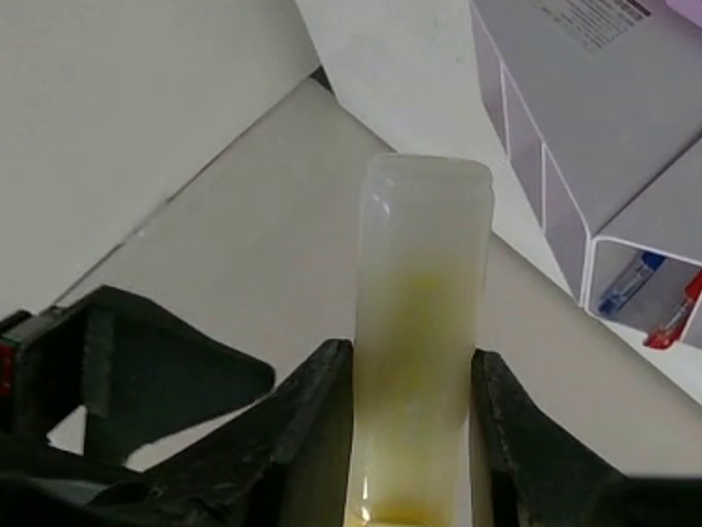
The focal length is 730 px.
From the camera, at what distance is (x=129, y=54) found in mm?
839

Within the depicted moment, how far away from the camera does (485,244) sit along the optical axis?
13.4 cm

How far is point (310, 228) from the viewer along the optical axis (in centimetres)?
93.9

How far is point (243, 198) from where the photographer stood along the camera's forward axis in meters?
0.982

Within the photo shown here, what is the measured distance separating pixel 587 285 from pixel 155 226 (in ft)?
2.405

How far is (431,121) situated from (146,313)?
535mm

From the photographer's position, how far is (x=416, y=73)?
71.6cm

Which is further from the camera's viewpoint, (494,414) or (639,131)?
(639,131)

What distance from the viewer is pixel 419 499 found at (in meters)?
0.148

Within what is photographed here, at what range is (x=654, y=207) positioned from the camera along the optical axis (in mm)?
307

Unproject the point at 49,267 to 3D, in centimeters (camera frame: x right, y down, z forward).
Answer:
(-36.7, 0.5, 94.7)

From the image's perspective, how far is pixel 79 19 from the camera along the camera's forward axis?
0.775 m

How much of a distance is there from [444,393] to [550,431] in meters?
0.048

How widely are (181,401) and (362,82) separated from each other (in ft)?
2.097

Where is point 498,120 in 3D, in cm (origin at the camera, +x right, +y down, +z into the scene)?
(9.3, -9.0, 45.3)

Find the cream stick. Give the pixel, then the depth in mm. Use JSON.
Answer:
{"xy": [419, 440], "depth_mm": 144}

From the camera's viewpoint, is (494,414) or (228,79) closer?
(494,414)

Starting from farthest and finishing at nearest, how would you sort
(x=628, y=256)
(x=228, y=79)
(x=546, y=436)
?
(x=228, y=79), (x=628, y=256), (x=546, y=436)
